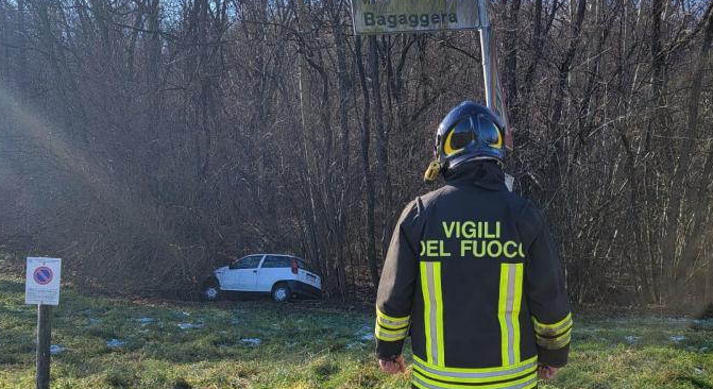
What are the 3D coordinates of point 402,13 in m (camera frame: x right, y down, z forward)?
(0.47, -1.85, 6.97)

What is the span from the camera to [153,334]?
9828 mm

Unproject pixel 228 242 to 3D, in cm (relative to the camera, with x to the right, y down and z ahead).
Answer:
(-330, 125, 1783)

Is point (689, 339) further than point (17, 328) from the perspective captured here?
No

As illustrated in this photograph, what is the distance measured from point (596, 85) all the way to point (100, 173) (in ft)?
38.7

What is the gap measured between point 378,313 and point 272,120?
619 inches

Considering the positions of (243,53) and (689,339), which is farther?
(243,53)

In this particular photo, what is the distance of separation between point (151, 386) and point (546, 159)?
9.25 meters

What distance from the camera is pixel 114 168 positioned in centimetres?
1708

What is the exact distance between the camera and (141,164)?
55.5 ft

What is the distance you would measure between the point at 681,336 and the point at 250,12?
14.1 m

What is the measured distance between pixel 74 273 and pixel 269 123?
613 cm

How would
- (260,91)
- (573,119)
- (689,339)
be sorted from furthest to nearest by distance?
(260,91) → (573,119) → (689,339)

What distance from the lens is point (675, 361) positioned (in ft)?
21.5

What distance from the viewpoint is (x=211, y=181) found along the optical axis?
17.4m

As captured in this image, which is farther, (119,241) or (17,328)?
(119,241)

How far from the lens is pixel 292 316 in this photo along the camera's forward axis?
1293 centimetres

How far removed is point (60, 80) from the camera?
19.9 meters

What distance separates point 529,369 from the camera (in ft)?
9.19

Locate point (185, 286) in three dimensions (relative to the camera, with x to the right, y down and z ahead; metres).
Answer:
(-4.11, 2.21, 16.57)

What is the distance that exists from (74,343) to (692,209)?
38.1 ft

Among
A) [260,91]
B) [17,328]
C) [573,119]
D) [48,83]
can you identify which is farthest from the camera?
[48,83]

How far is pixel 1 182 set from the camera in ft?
84.0
